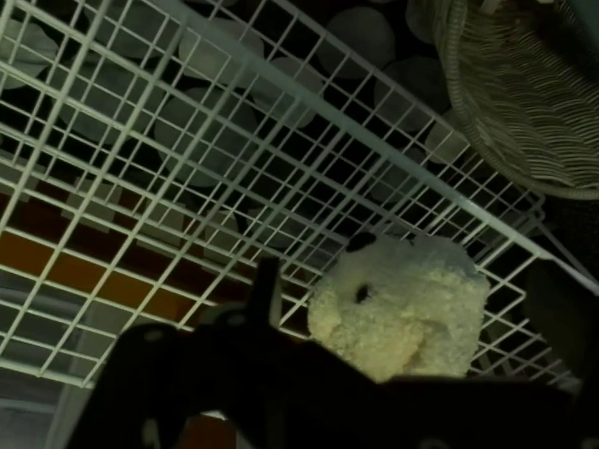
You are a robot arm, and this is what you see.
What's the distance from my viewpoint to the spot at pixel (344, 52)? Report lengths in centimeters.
53.1
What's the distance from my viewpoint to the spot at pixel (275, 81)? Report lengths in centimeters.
19.7
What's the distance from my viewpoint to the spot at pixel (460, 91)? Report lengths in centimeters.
29.3
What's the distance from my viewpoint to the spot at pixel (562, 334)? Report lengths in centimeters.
13.4
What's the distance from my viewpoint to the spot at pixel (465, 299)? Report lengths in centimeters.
21.4
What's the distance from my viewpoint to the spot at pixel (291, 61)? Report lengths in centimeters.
53.4
